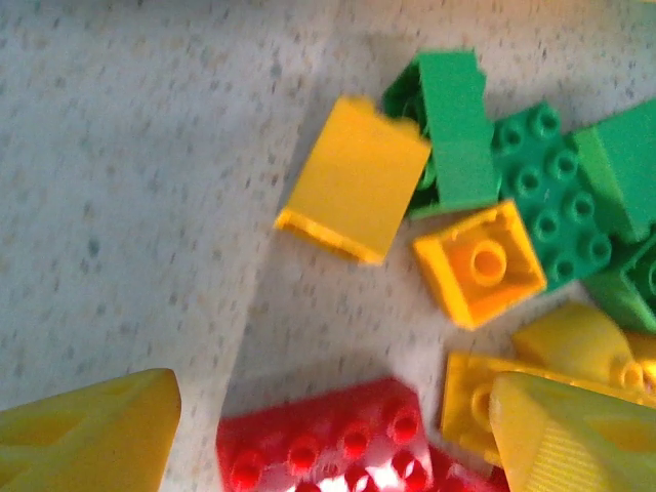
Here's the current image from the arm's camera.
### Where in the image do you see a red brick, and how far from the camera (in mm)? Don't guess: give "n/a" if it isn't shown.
column 328, row 442, 117 millimetres

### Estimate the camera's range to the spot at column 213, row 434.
Looks like 130 millimetres.

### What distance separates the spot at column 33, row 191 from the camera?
Its depth is about 123 millimetres.

